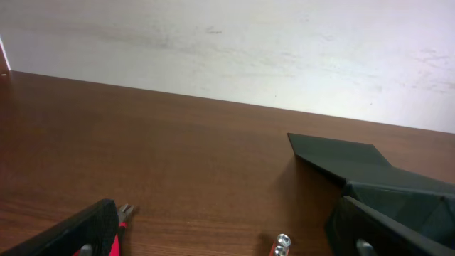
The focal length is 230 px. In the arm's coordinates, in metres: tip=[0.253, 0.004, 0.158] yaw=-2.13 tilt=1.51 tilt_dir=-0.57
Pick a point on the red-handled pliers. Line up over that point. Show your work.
Red-handled pliers: at (125, 210)
Spot straight below the gripper: below the picture
Error right in the picture ~ -0.100 m
Error up in the picture ~ 0.125 m
Picture right, in the arm's axes = (cos(yaw), sin(yaw)) = (cos(-2.13), sin(-2.13)) = (-0.531, -0.848)
Picture up, in the arm's axes = (-sin(yaw), cos(yaw)) = (0.848, -0.531)
Move = error right * picture right + error up * picture up = -0.100 * (-0.531, -0.848) + 0.125 * (0.848, -0.531) = (0.159, 0.018) m
Goal = tip + move = (0.253, 0.004) + (0.159, 0.018) = (0.412, 0.022) m
Length of the move = sqrt(0.159**2 + 0.018**2) = 0.160 m
Lined up before the move (within 0.02 m)? 0.160 >= 0.02, so no
